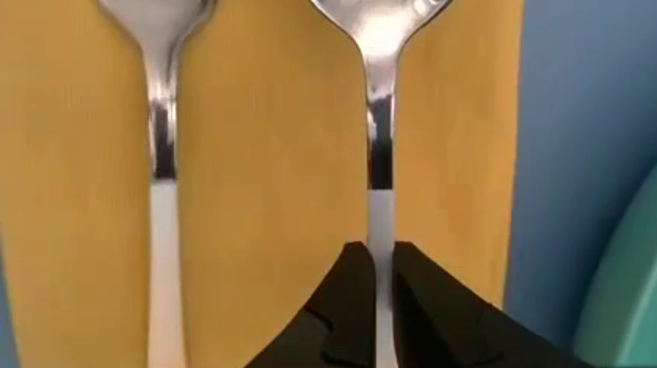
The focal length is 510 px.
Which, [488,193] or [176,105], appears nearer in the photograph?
[176,105]

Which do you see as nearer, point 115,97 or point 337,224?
point 115,97

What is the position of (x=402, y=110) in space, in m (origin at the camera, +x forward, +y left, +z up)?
(0.134, -0.019, 0.019)

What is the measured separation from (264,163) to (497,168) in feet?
0.223

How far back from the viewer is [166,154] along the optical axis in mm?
117

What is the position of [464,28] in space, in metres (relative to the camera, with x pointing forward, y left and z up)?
(0.135, -0.036, 0.042)

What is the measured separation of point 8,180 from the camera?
10.9cm

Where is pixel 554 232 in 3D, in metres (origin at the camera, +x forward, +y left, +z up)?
(0.160, -0.071, -0.015)

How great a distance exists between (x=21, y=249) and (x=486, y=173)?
0.120 metres

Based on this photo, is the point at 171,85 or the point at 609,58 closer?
the point at 171,85

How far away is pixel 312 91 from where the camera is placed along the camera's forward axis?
12.5 cm

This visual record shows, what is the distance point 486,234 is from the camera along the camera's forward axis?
0.490 feet

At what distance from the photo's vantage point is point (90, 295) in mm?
118

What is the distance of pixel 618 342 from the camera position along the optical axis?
0.134 metres

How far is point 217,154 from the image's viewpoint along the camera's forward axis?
0.121 metres

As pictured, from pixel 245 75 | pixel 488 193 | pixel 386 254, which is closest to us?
pixel 386 254

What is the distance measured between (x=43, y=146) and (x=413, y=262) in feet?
0.270

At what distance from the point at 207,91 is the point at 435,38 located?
61mm

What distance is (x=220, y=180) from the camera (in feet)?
0.401

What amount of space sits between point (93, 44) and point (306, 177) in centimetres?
5.7

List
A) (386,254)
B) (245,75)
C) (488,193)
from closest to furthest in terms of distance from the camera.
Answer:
(386,254), (245,75), (488,193)

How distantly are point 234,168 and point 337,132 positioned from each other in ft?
0.090

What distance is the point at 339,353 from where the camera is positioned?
6.2 centimetres
